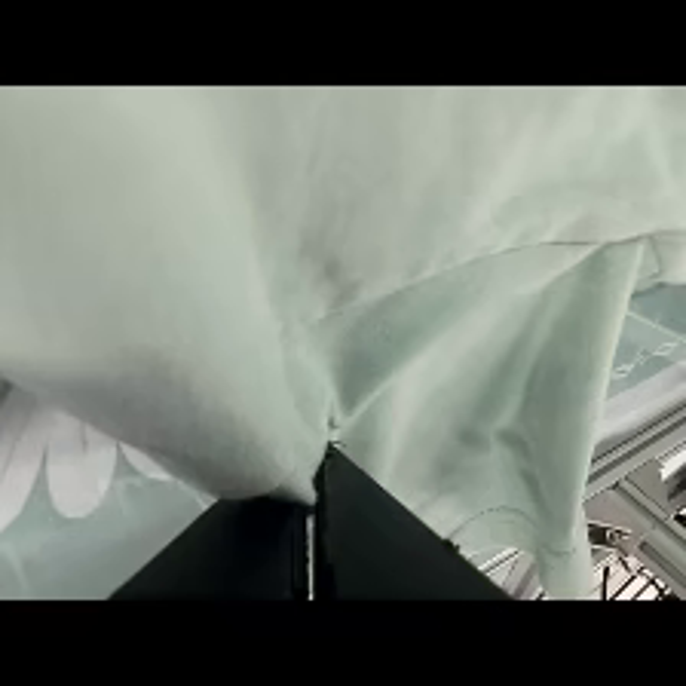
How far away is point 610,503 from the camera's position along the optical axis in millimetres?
368

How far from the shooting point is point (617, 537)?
36.6cm

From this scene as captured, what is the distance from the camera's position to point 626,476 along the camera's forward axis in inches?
14.65
